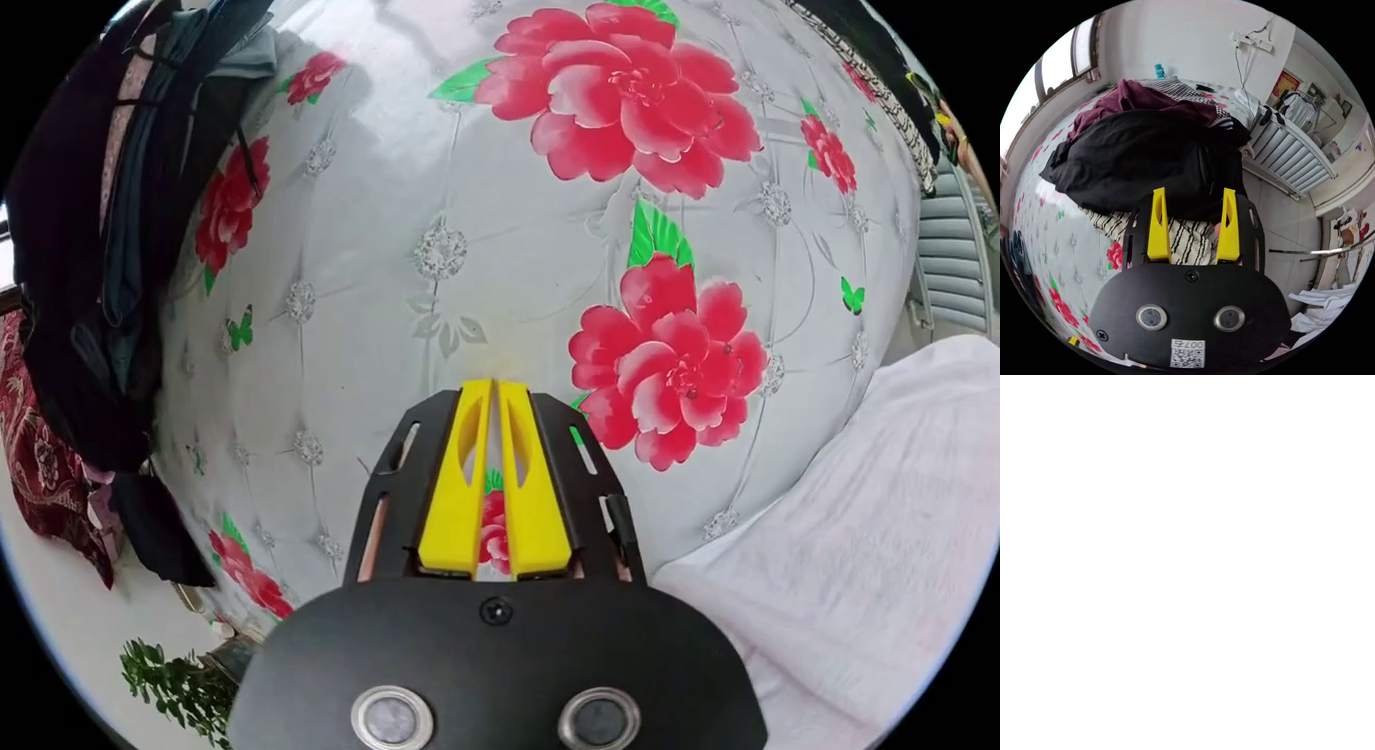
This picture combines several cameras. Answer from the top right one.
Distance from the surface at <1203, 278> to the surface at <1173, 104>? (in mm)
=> Between the surface at <1173, 104> and the surface at <1203, 278>, the distance is 363 mm.
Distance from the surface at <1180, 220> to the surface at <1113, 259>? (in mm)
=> Between the surface at <1113, 259> and the surface at <1180, 220>, the distance is 225 mm.
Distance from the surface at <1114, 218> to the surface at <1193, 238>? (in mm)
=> Between the surface at <1193, 238> and the surface at <1114, 218>, the distance is 217 mm.
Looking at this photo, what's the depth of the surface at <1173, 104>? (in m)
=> The depth of the surface at <1173, 104> is 0.264 m.
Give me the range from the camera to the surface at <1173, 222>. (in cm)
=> Looking through the camera, the surface at <1173, 222> is about 25.9 cm away.
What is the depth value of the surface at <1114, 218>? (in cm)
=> The estimated depth of the surface at <1114, 218> from the camera is 25.0 cm.
